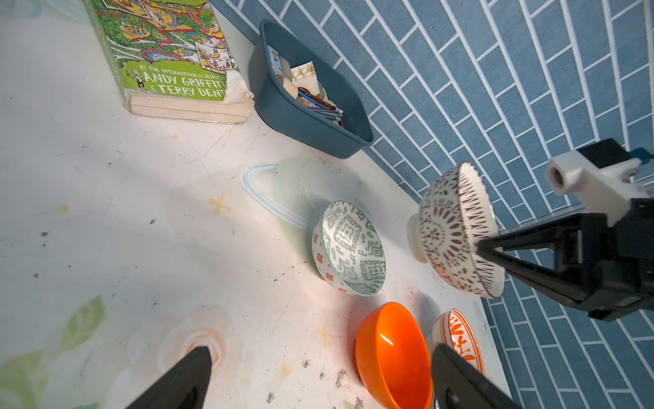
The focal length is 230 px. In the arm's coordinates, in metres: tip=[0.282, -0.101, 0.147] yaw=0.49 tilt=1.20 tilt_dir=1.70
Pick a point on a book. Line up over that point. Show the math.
Book: at (175, 71)
Spot straight below the gripper: (200, 365)
Gap right in the image ≈ -0.103 m
Gap up in the image ≈ 0.241 m
Image right, in the arm's axes = (cos(yaw), sin(yaw)) = (cos(0.49), sin(0.49)) = (0.882, 0.471)
Image up, in the arm's axes = (-sin(yaw), cos(yaw)) = (-0.471, 0.882)
Move = gap right · image right + gap up · image up = -0.103 · (0.882, 0.471) + 0.241 · (-0.471, 0.882) = (-0.204, 0.164) m
Goal = tip + move = (0.282, -0.101) + (-0.204, 0.164) = (0.078, 0.063) m
Distance to move = √((-0.204)² + 0.164²) = 0.262 m
Lined up before the move (within 0.02 m)? 0.262 ≥ 0.02, so no
